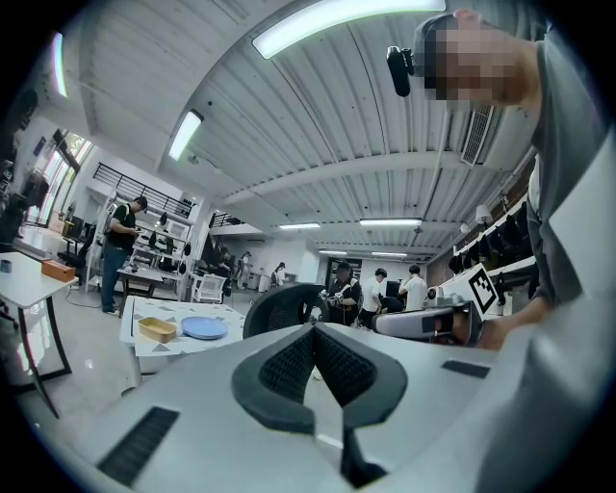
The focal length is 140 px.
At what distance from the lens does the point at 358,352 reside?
0.204 feet

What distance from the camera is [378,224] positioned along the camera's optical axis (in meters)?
2.808

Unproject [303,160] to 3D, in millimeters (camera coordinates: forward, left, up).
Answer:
(2081, 97, 1378)

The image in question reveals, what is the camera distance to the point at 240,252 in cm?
570.0

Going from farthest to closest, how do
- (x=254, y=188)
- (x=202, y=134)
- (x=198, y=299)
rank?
(x=254, y=188), (x=198, y=299), (x=202, y=134)

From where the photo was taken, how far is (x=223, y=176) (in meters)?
2.741

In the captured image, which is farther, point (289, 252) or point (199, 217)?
point (289, 252)

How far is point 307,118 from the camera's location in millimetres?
1384

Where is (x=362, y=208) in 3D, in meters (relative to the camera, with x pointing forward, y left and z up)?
(3.097, -1.183, 0.883)

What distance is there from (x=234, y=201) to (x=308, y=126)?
279.4cm

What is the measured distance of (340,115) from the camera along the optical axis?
4.177ft

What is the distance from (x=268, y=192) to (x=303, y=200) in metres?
0.847

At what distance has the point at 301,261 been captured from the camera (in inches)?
179.01

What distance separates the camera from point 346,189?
2.569m

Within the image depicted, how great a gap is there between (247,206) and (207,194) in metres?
1.184

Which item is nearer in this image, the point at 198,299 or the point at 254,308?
the point at 254,308

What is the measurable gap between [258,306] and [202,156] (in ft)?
10.525
